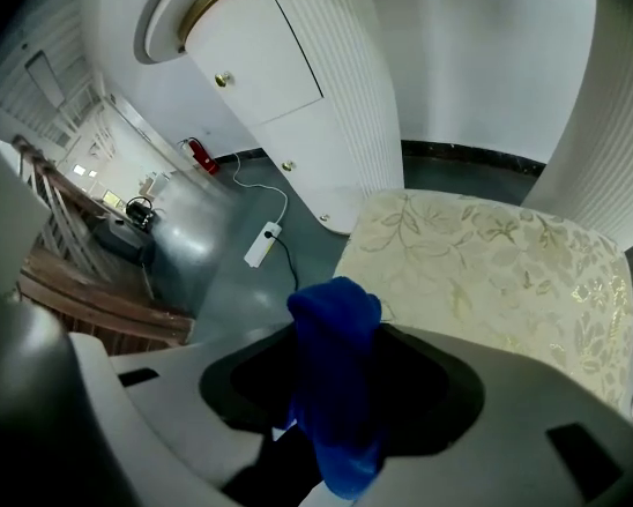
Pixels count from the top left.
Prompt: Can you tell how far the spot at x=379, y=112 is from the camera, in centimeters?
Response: Depth: 28.2cm.

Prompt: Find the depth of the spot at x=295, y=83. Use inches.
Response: The camera is 8.1in from the spot at x=295, y=83.

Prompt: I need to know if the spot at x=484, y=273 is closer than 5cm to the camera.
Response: no

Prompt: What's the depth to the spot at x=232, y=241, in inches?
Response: Around 38.8in.

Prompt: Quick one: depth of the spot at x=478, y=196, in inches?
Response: I'd say 18.8in.

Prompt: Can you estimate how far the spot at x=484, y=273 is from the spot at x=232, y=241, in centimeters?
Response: About 108.6cm, straight-line.

